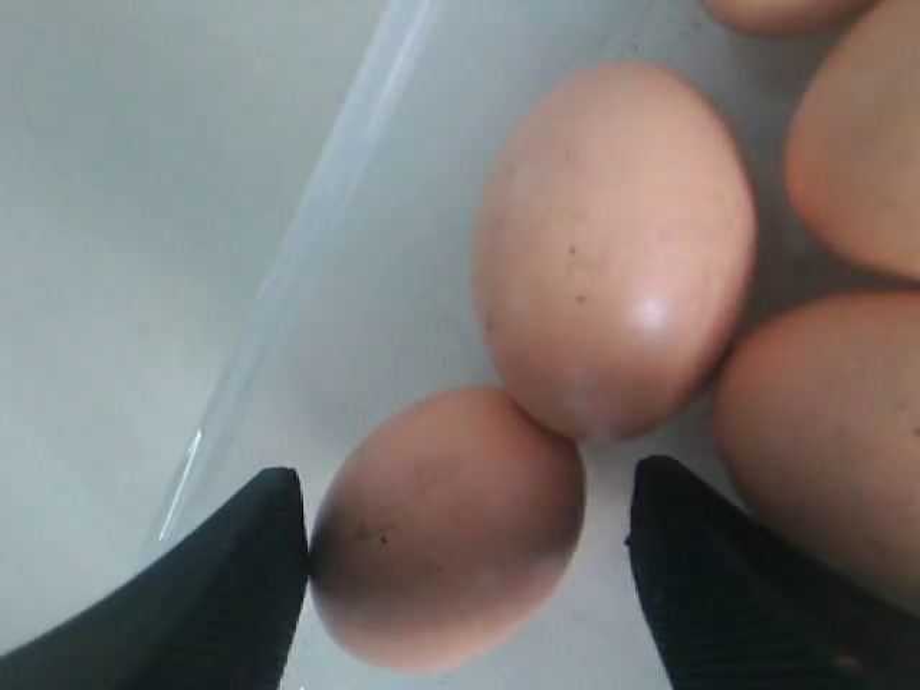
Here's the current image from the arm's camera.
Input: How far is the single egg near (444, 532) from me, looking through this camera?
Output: 101 millimeters, roughly.
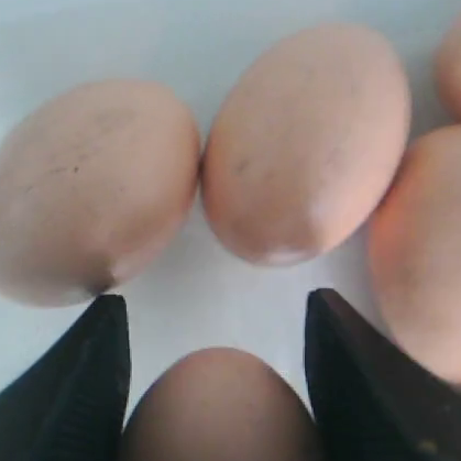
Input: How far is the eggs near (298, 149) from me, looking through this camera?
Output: 114 millimeters, roughly.
